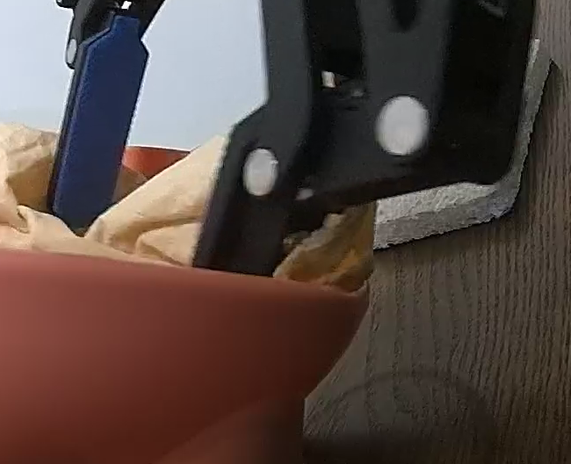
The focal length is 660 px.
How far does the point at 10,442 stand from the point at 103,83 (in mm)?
87

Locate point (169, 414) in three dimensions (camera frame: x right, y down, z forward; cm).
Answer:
(-1.6, 2.5, 8.6)

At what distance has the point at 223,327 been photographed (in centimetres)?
8.0

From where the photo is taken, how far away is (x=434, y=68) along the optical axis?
76 millimetres

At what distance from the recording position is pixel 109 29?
0.143 metres

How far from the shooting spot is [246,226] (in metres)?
0.101

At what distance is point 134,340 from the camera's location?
7.8 centimetres

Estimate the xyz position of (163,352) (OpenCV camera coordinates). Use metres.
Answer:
(-0.015, 0.015, 0.080)

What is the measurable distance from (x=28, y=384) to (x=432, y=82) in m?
0.064

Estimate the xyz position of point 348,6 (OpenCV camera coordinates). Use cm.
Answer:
(1.0, -3.5, 9.5)

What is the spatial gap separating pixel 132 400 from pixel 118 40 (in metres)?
0.092

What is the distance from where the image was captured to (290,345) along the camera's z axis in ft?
0.284

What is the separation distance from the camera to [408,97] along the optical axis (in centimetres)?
7.9

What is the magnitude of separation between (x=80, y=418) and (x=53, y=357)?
0.45 inches

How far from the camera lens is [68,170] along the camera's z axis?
0.460ft

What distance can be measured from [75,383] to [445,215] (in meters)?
0.177

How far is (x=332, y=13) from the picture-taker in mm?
93
